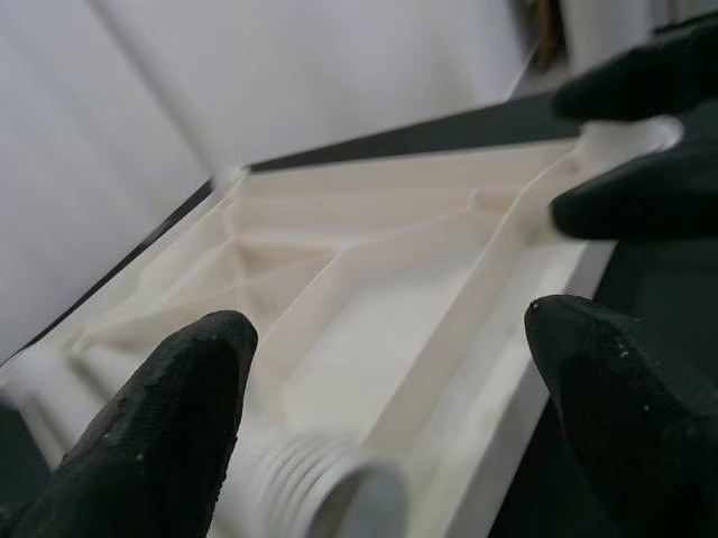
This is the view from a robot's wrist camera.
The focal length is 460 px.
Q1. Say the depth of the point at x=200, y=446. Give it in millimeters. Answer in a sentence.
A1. Seen from the camera, the point at x=200, y=446 lies at a depth of 70mm.

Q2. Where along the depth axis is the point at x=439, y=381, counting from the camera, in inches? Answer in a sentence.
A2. The distance from the camera to the point at x=439, y=381 is 8.0in.

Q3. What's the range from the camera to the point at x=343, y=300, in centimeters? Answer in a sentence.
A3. The camera sees the point at x=343, y=300 at a depth of 30.4cm.

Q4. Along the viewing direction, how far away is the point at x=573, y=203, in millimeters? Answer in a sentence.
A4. In this image, the depth of the point at x=573, y=203 is roughly 133mm.

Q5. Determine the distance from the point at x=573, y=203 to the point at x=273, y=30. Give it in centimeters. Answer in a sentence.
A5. The actual distance between the point at x=573, y=203 and the point at x=273, y=30 is close to 83.8cm.

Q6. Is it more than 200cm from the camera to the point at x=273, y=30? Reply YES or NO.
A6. NO

